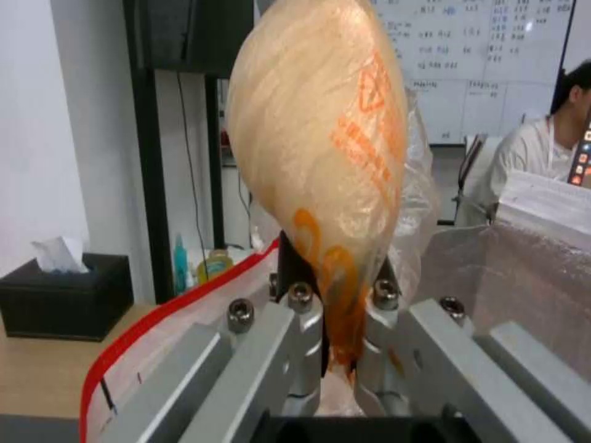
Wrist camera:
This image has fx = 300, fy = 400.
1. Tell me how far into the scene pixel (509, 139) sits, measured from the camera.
161.1 centimeters.
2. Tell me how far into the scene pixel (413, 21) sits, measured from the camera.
233.7 centimeters.
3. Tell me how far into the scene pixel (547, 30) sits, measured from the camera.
231.9 centimeters.
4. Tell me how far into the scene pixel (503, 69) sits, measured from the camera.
239.8 centimeters.
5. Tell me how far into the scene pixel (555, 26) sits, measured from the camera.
230.9 centimeters.
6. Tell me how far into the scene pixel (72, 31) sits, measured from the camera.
62.3 centimeters.
